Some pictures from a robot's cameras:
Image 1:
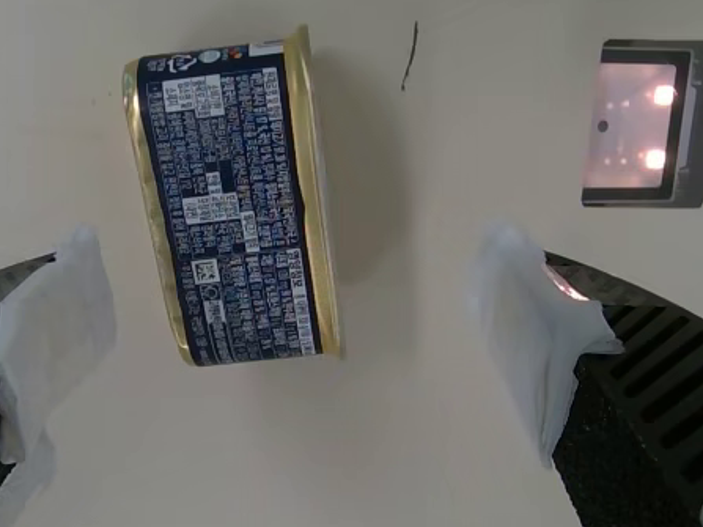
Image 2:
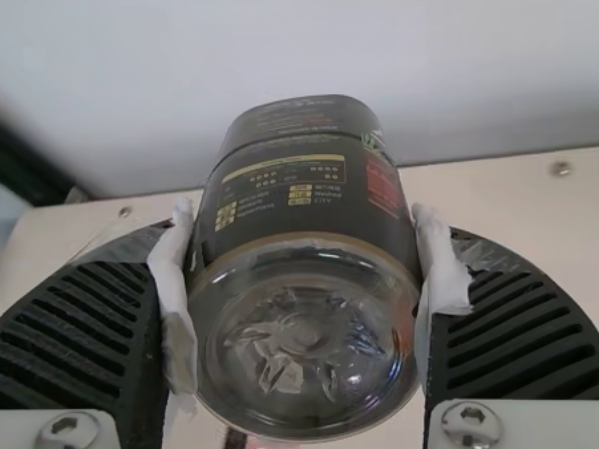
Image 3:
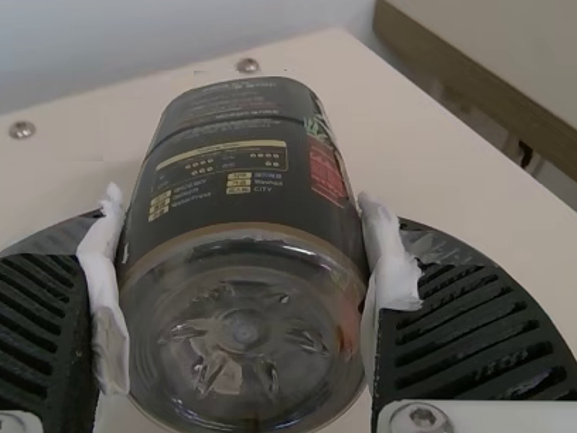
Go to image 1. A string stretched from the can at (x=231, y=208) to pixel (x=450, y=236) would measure 99 millimetres.
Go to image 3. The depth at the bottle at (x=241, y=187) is 109 millimetres.
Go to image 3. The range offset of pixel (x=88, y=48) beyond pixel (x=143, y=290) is 252 millimetres.
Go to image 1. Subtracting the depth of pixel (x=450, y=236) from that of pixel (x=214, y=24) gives -32 millimetres.
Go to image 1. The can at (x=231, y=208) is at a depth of 168 millimetres.
